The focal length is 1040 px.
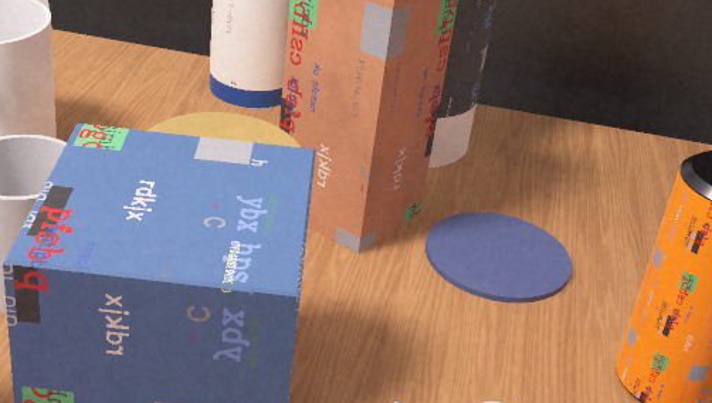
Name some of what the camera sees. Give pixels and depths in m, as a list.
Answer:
- box [369,51]: 0.577 m
- coaster [498,257]: 0.652 m

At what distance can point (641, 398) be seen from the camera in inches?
21.84

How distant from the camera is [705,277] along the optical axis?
0.506m

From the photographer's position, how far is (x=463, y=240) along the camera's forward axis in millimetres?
663

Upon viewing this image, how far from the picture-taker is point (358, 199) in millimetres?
626

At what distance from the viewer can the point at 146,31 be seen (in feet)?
3.165

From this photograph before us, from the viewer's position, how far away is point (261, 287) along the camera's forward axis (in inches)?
9.86

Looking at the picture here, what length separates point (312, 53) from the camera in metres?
0.604

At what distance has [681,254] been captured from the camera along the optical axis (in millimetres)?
510
